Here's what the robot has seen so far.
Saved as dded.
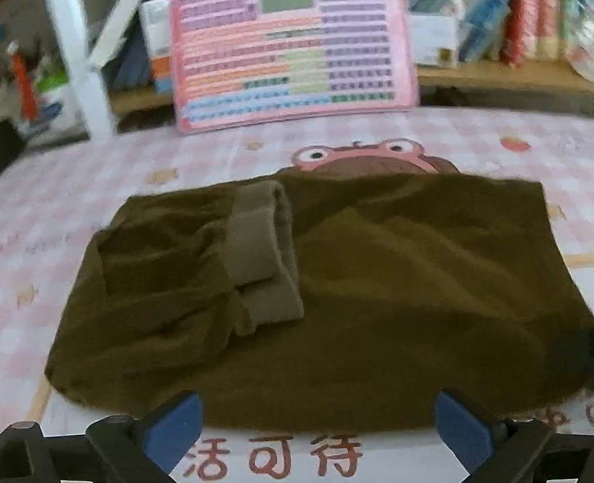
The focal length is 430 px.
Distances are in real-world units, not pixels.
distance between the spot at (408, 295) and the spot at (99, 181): 15.6 inches
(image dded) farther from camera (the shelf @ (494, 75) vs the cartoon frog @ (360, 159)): The shelf
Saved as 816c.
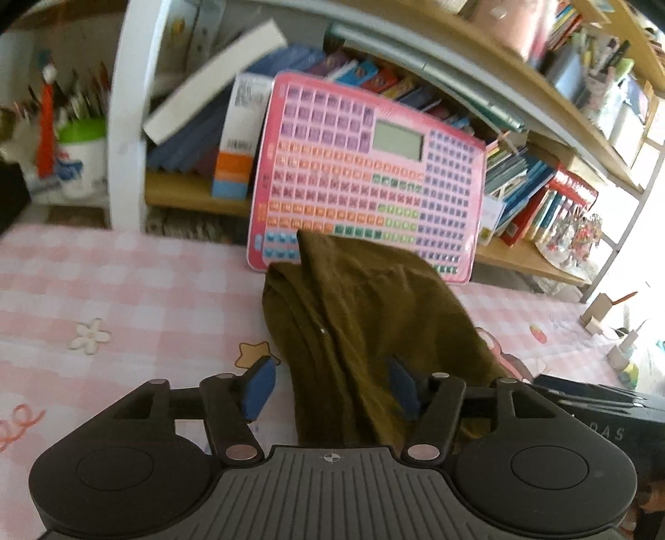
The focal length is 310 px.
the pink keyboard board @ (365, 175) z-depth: 12.7 inches
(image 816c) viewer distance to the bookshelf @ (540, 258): 21.9 inches
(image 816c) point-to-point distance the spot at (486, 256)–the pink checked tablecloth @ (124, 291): 18.9 inches
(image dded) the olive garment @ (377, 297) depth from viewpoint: 10.3 inches
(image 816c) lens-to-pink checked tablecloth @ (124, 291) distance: 9.1 inches
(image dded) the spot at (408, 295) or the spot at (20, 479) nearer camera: The spot at (20, 479)
